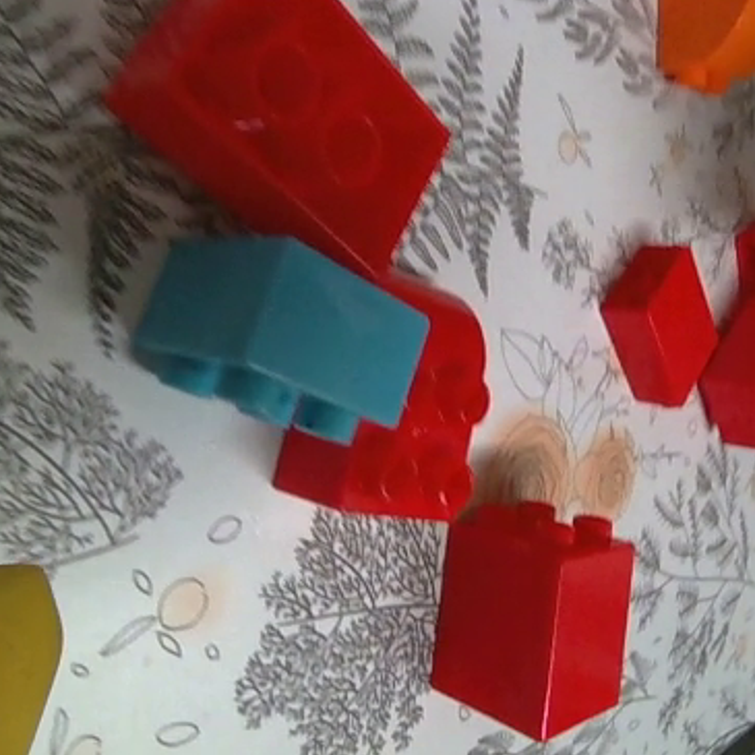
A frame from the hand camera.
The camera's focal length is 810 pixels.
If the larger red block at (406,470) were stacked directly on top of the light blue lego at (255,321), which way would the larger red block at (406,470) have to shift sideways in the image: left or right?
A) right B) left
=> B)
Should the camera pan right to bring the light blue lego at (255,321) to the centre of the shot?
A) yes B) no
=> B)
